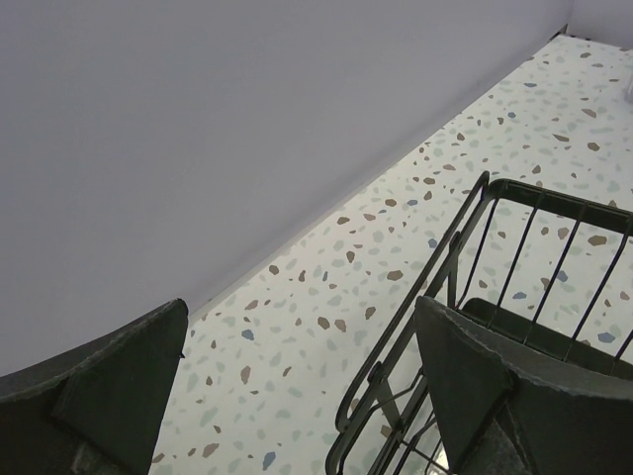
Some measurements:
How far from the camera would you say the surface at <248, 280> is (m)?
By my estimate, the surface at <248, 280> is 0.567 meters from the camera.
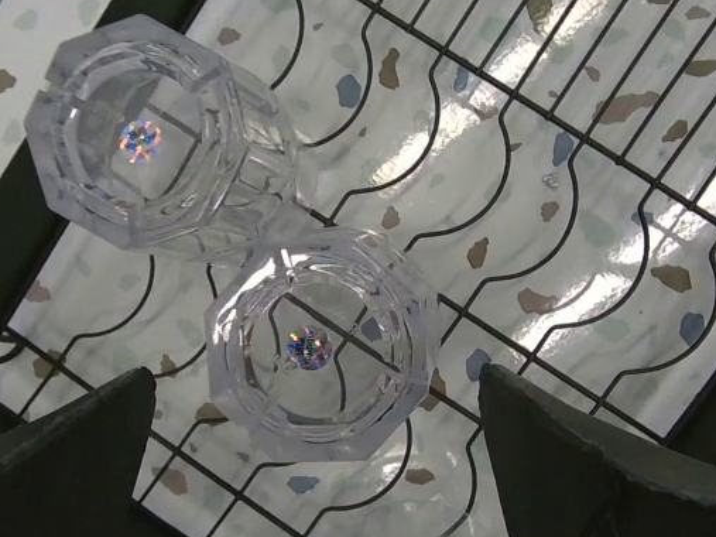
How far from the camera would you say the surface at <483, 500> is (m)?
By my estimate, the surface at <483, 500> is 0.262 meters from the camera.
